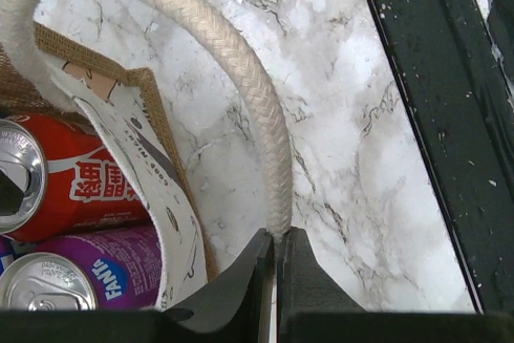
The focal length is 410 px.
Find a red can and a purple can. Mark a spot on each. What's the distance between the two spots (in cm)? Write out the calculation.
Red can: at (70, 179), depth ≈ 19.4 cm
Purple can: at (108, 271), depth ≈ 19.5 cm
Difference in the image plane ≈ 4.7 cm
Depth difference = 19.5 - 19.4 = 0.1 cm
Straight-line distance = sqrt(difference in the image plane^2 + depth difference^2) = sqrt(4.7^2 + 0.1^2) = 4.7 cm
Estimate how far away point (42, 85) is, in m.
0.153
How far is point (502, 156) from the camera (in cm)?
26.7
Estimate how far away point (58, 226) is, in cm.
19.8
